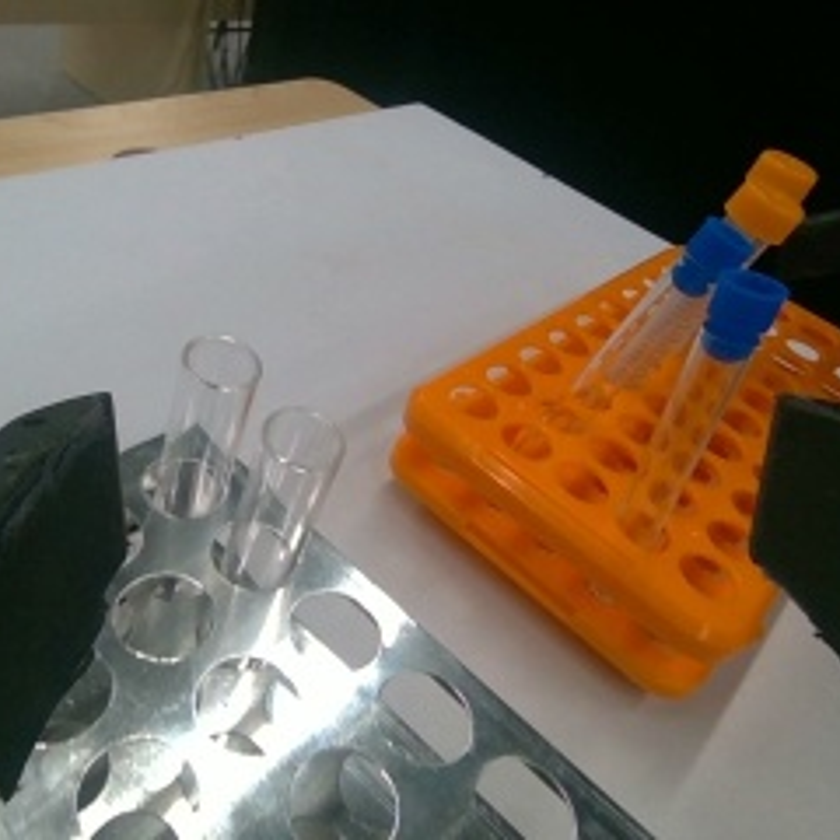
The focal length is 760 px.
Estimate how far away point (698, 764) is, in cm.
23.0
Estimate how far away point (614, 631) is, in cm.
23.1
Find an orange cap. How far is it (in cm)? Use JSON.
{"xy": [764, 211], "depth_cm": 23.3}
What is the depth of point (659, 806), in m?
0.22
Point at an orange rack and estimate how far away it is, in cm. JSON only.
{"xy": [516, 463], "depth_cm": 23.6}
